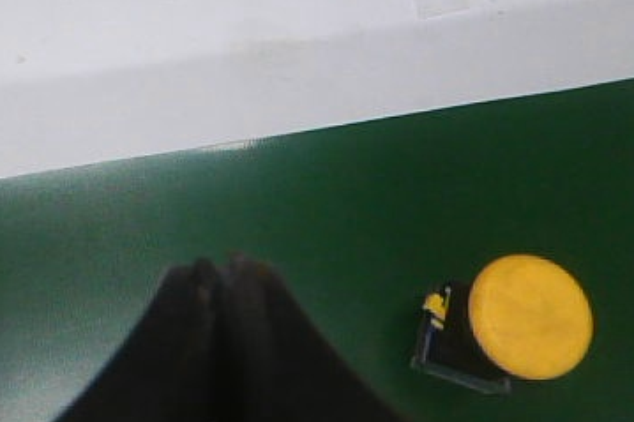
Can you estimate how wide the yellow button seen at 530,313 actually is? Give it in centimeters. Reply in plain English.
To fit around the yellow button seen at 530,313, the fingers should spread 3.9 cm.
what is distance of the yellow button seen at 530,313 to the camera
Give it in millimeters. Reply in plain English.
The z-distance from the camera to the yellow button seen at 530,313 is 285 mm.
